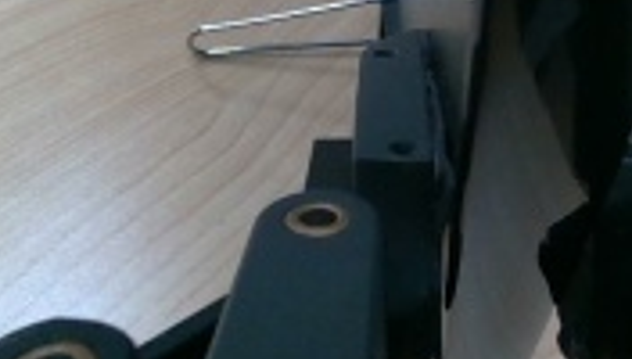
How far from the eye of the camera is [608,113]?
0.204ft

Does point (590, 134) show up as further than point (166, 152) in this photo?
No

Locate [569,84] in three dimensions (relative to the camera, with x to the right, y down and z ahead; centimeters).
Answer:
(2.0, -0.8, 6.1)

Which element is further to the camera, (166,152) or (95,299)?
(166,152)

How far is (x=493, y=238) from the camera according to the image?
82mm

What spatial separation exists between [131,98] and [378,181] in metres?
0.192

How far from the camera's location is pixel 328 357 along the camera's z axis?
0.202 ft

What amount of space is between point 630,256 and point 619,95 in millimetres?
26

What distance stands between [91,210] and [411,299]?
0.177 meters

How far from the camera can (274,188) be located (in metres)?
0.258

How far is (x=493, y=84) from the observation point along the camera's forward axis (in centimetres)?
6.3

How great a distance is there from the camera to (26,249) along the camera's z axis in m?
0.234

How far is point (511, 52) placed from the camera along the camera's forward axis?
0.195ft

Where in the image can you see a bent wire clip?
(289, 26)

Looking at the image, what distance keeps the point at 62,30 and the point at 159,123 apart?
0.158 feet

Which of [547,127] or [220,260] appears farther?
[220,260]

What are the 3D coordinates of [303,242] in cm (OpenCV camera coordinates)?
(-0.1, 0.6, 7.5)

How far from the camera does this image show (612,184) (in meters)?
0.071
